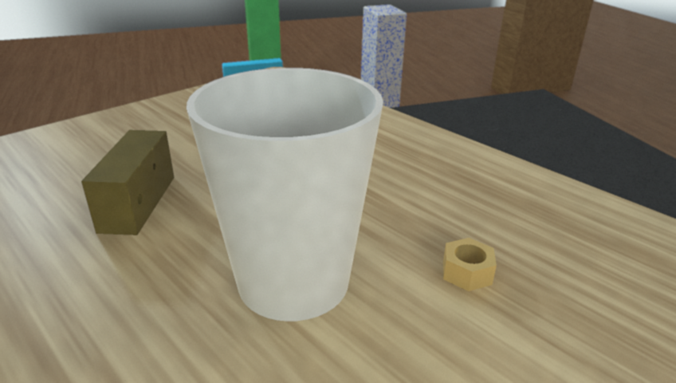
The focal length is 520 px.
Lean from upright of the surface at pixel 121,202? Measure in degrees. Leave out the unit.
0
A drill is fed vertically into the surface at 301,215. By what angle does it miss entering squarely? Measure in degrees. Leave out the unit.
83
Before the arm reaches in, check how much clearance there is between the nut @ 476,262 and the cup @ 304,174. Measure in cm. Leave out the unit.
5
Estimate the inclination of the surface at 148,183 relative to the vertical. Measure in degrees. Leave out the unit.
0
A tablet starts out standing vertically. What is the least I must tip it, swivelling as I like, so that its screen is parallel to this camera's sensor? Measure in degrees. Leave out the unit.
31
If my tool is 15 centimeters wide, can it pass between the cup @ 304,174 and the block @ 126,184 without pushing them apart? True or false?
False
